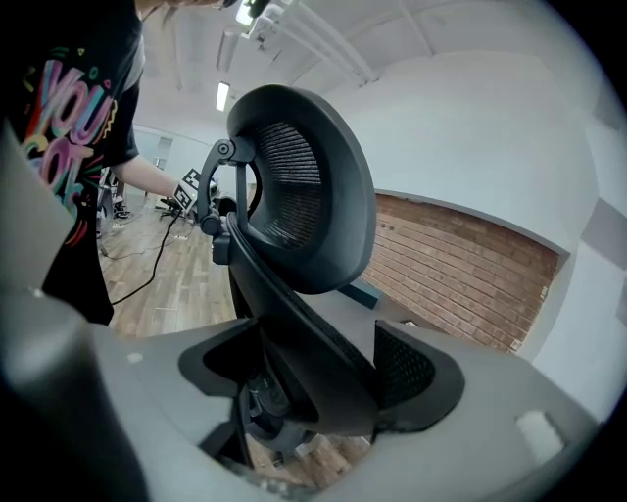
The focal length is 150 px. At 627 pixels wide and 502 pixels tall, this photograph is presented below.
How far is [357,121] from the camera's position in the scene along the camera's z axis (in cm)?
118.0

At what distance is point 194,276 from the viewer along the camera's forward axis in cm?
146.2

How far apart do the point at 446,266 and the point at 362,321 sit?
1.937 ft

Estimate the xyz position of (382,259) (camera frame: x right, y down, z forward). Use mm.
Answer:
(478, 64, 995)

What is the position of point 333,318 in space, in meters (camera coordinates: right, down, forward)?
(0.076, 0.279, 0.575)

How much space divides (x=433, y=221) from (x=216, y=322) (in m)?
1.781

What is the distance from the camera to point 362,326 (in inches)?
21.90

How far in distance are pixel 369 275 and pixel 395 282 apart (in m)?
0.201

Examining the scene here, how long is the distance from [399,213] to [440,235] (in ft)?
1.036

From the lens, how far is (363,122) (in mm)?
1118

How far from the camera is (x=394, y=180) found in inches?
35.39

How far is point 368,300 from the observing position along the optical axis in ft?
2.244

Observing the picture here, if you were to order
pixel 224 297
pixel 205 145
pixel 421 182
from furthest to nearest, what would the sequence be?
1. pixel 205 145
2. pixel 224 297
3. pixel 421 182

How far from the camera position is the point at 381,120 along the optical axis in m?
0.974

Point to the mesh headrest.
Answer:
(300,191)

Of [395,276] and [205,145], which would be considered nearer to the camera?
[395,276]

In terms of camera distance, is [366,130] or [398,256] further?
[366,130]

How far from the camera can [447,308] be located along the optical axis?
2.085 feet
